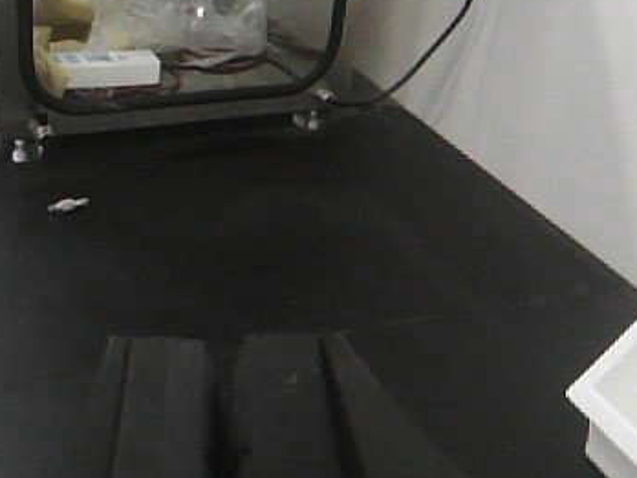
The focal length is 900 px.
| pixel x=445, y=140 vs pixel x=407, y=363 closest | pixel x=407, y=363 |
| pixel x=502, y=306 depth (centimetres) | 91.1 |
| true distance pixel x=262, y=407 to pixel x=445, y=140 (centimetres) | 114.0 |
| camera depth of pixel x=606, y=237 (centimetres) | 99.1 |
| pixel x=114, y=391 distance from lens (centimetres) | 9.9 |
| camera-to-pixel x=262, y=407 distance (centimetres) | 9.9 |
